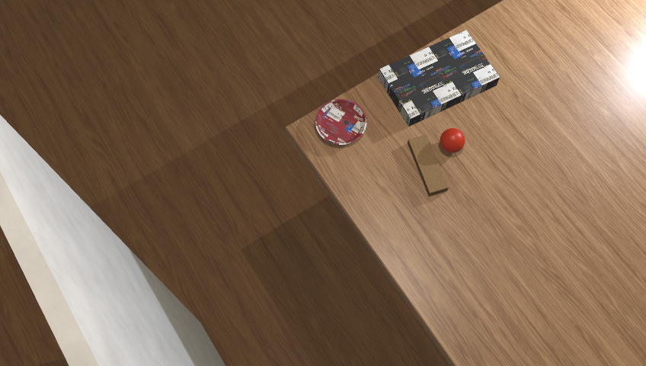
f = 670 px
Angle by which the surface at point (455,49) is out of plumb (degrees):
90°
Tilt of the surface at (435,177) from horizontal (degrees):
0°
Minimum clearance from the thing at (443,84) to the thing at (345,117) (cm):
5.9 centimeters
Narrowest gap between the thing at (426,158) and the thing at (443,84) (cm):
2.9 centimeters
